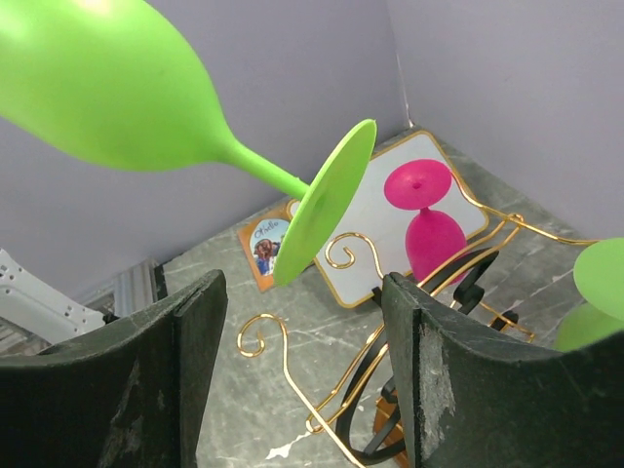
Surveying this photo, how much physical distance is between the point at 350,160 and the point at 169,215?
0.799m

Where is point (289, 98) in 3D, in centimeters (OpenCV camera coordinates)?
(-6.5, -28.2, 81.6)

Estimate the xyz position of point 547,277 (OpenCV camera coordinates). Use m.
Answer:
(0.355, 0.072, 0.591)

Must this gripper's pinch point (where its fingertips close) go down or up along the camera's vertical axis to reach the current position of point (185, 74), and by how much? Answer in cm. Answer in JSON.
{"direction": "up", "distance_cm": 8.1}

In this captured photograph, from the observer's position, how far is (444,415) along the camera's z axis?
7.5 centimetres

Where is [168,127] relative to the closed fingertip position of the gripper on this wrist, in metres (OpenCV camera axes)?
(-0.059, -0.060, 0.007)

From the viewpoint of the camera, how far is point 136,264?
0.908 metres

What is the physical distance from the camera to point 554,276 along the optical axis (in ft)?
1.933

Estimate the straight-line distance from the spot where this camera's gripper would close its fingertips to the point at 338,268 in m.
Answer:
0.498

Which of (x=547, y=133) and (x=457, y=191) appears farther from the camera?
(x=457, y=191)

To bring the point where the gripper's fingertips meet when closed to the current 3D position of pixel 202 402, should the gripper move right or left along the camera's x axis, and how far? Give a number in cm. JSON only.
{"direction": "left", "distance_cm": 3.4}

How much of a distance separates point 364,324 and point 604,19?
50.5 centimetres

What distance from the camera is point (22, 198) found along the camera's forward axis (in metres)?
0.719

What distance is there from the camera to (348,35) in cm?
78.6

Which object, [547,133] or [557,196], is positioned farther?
[557,196]

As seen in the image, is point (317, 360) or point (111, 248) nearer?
point (317, 360)

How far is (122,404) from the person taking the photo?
0.072 m

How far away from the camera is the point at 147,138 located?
157 mm

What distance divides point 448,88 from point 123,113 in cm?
72.7

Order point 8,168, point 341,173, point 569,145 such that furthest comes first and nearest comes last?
point 8,168 → point 569,145 → point 341,173

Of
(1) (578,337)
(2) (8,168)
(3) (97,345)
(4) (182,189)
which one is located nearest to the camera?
(3) (97,345)

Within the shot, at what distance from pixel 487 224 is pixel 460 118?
0.791ft

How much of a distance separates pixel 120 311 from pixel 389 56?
0.816 m

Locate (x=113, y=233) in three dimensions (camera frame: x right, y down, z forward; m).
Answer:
(-0.452, 0.005, 0.837)

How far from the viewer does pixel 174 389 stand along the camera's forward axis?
0.097 metres

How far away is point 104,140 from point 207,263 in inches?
28.24

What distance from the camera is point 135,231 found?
0.856m
